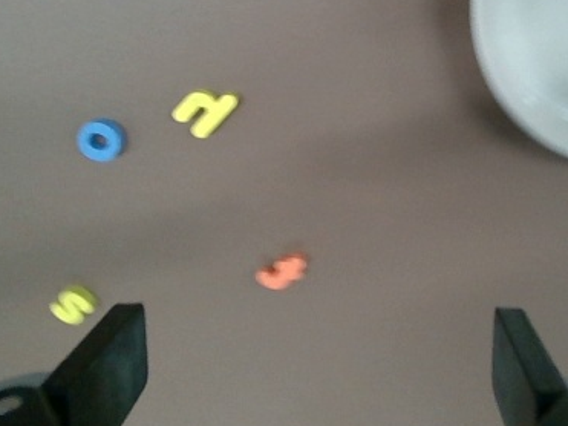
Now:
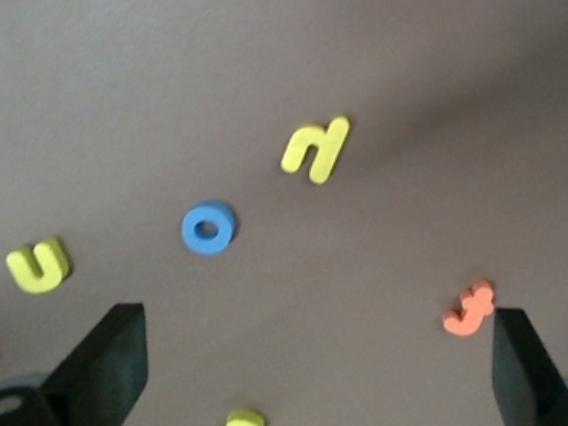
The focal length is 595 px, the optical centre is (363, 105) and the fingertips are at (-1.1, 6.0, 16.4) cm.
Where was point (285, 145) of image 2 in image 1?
[181, 100]
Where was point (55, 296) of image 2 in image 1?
out of view
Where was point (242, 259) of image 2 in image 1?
[120, 173]
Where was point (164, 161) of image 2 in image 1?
[83, 77]
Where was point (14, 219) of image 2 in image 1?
out of view
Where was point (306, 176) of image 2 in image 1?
[190, 129]
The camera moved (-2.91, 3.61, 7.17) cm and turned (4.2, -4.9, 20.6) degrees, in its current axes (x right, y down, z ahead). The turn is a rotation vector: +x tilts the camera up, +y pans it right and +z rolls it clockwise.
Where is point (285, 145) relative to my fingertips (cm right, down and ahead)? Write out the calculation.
Same point in image 1: (181, 100)
Lens distortion: small
With the camera's turn undone = (181, 100) rotated by (-4.2, 4.9, -20.6) degrees = (251, 197)
Shift in y = 197 - 145 = 52 px
Pixels from centre = 197 - 105 = 92 px
Depth = (focal length * move down - pixels from centre * move ahead) / shift = (595 * 3.61 - 92 * 7.17) / 52 = (2147.95 - 659.64) / 52 = 1488.31 / 52 = 28.6 cm
Right of the camera = (x - centre x) * depth / focal length = (285 - 363) * 28.6 / 595 = -3.7 cm
Down from the camera = (y - centre y) * depth / focal length = (145 - 105) * 28.6 / 595 = 1.9 cm
Offset = (right, down, depth) - fingertips = (-3.7, 1.9, 28.6) - (-1.1, 6.0, 16.4) = (-2.6, -4.1, 12.2) cm
Between the fingers? no
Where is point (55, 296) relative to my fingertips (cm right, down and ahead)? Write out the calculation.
Same point in image 1: out of view, so can't triangulate
Depth by eye ≈ 30.2 cm
Right of the camera ≈ -15.8 cm
Down from the camera ≈ 9.8 cm
Offset = (right, down, depth) - fingertips = (-15.8, 9.8, 30.2) - (-1.1, 6.0, 16.4) = (-14.7, 3.8, 13.8) cm
Between the fingers? no
